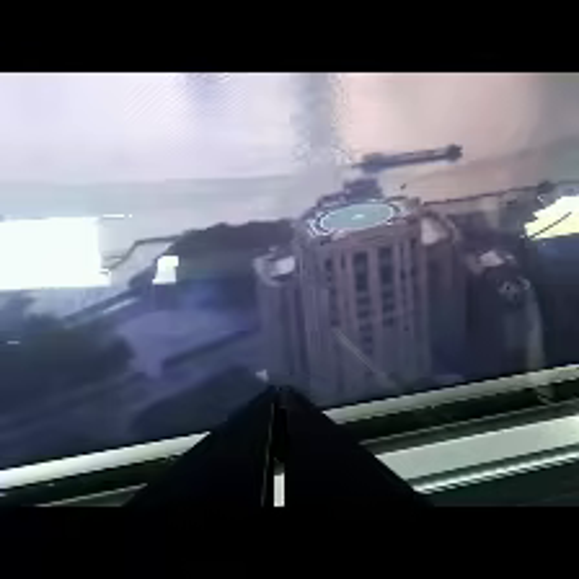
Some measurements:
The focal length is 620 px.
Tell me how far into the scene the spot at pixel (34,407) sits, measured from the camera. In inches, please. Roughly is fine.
16 inches
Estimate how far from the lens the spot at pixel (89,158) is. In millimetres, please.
370 millimetres
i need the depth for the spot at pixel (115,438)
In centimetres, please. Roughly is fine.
42 centimetres
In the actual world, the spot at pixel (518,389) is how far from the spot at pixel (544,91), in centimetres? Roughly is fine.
22 centimetres
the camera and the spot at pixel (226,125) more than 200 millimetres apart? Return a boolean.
True
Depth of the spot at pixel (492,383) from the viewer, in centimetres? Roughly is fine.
48 centimetres
